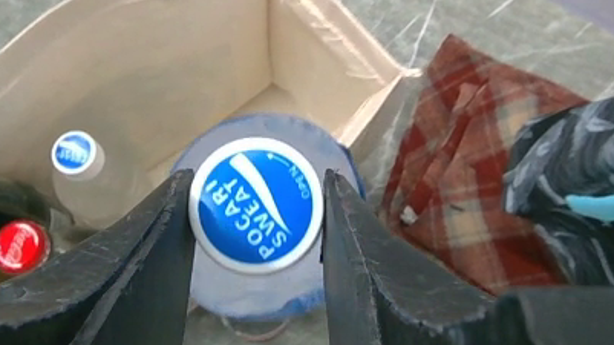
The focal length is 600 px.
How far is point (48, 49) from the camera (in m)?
0.40
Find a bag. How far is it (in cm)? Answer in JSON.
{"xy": [192, 40], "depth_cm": 47.1}
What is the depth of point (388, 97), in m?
0.37
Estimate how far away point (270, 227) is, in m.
0.13
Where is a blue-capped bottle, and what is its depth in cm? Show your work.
Pixel: (100, 186)
Endpoints: (59, 199), (124, 152)
Span in the image = √((124 - 59)² + (199 - 152)²) = 80 px
Actual span ≈ 5.6 cm
Distance from the camera = focal length · actual span / span in the image = 600 · 5.6 / 80 = 42.0 cm
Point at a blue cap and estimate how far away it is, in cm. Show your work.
Pixel: (256, 190)
Endpoints: (255, 138), (255, 273)
Span in the image = 273 - 138 = 135 px
Actual span ≈ 3.0 cm
Distance from the camera = focal length · actual span / span in the image = 600 · 3.0 / 135 = 13.3 cm
